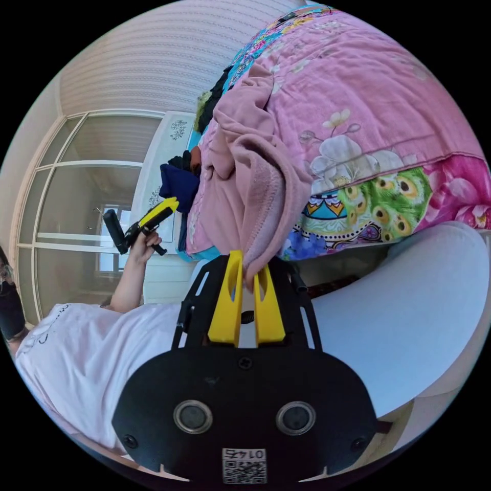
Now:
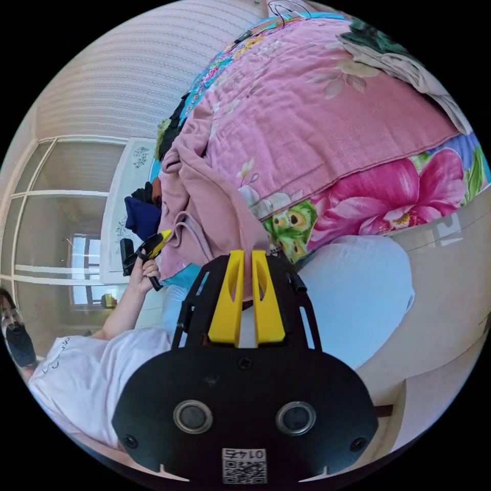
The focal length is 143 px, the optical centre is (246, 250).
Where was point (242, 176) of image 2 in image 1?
[333, 126]
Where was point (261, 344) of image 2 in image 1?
on the gripper
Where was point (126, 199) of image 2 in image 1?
[161, 166]
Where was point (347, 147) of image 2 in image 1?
moved
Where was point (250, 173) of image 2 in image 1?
[345, 123]
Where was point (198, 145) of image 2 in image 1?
[260, 97]
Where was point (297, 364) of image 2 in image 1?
on the gripper
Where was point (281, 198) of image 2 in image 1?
[390, 157]
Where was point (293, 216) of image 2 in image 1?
[403, 182]
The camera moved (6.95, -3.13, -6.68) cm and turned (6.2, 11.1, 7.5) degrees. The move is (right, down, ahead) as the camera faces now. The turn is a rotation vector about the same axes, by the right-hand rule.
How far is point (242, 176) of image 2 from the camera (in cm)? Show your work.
In image 1: (333, 126)
Lens distortion: too large to triangulate
Depth by eye ≈ 22.1 cm
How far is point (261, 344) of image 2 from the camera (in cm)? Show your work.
In image 1: it moves with the camera, so can't triangulate
Depth by eye ≈ 5.7 cm
